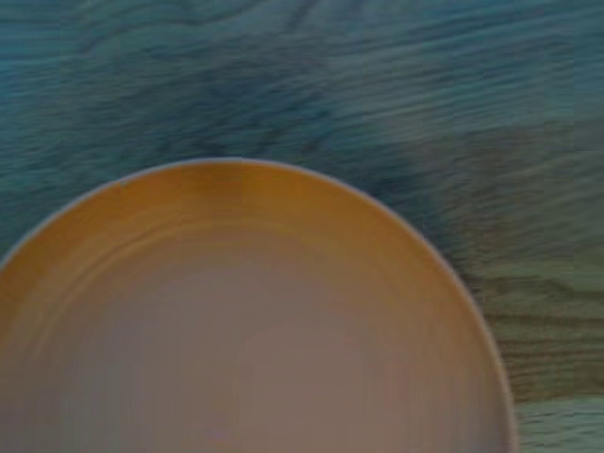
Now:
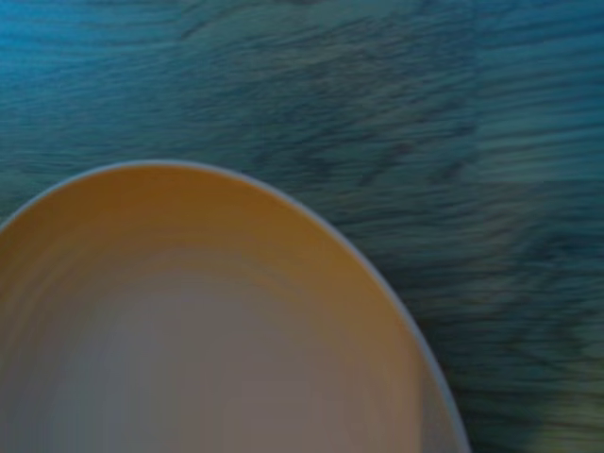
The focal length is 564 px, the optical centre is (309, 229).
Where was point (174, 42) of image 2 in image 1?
[73, 55]
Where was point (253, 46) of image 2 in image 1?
[149, 57]
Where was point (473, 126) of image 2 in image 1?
[331, 112]
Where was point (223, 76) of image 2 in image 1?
[124, 82]
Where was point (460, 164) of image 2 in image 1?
[325, 140]
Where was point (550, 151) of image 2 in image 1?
[384, 126]
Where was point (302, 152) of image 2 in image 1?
[202, 139]
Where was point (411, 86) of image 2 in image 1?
[284, 85]
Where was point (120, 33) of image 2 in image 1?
[18, 48]
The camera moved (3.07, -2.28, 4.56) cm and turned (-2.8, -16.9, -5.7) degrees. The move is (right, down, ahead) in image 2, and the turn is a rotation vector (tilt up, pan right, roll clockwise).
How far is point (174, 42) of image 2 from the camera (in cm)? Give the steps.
Same point in image 1: (73, 55)
Lens distortion: small
Without the rotation = (73, 55) rotated by (2.8, 16.9, 5.7) degrees = (267, 24)
Parallax in x = 267 - 174 = 93 px
Pixels from centre = 267 - 309 = -42 px
Depth = (focal length * move right - pixels from centre * move ahead) / parallax = (564 * 3.07 - (-42) * 4.56) / 93 = (1731.48 - (-191.52)) / 93 = 1923 / 93 = 20.7 cm
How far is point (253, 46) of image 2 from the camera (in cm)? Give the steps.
Same point in image 1: (149, 57)
Lens distortion: small
Without the rotation = (149, 57) rotated by (2.8, 16.9, 5.7) degrees = (337, 26)
Parallax in x = 337 - 253 = 84 px
Pixels from centre = 337 - 309 = 28 px
Depth = (focal length * move right - pixels from centre * move ahead) / parallax = (564 * 3.07 - 28 * 4.56) / 84 = (1731.48 - 127.68) / 84 = 1603.8 / 84 = 19.1 cm
